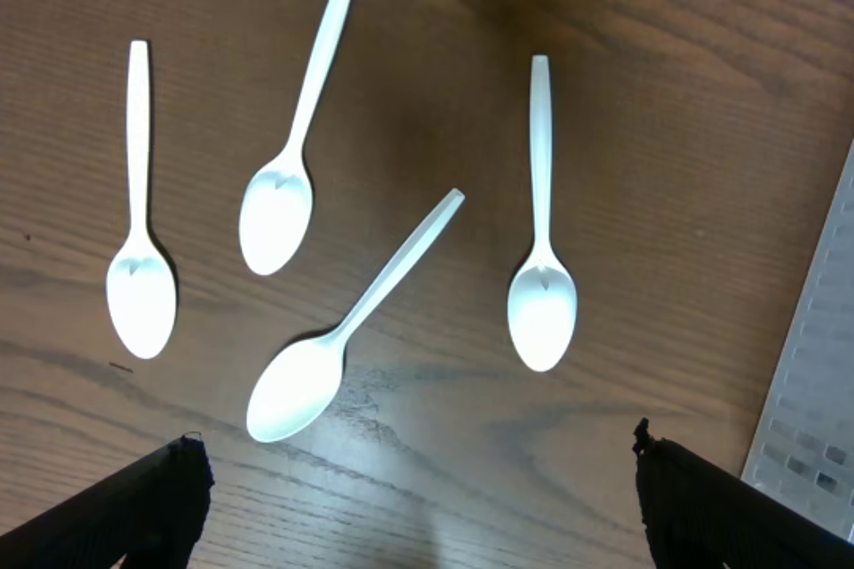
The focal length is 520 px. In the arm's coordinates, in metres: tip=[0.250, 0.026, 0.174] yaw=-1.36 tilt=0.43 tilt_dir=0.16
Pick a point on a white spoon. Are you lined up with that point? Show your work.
White spoon: pixel (138, 282)
Where the gripper would land: (408, 337)
Error right in the image ≈ -0.146 m
Error up in the image ≈ 0.029 m
Image right, in the arm's axes = (cos(yaw), sin(yaw)) = (cos(-1.36), sin(-1.36)) = (0.209, -0.978)
Image up, in the arm's axes = (-sin(yaw), cos(yaw)) = (0.978, 0.209)
Move = error right × image right + error up × image up = -0.146 × (0.209, -0.978) + 0.029 × (0.978, 0.209) = (-0.002, 0.149) m
Target = tip + move = (0.250, 0.026) + (-0.002, 0.149) = (0.248, 0.175) m
Length of the move = √((-0.002)² + 0.149²) = 0.149 m
Lined up (within 0.02 m)? 0.149 ≥ 0.02, so no
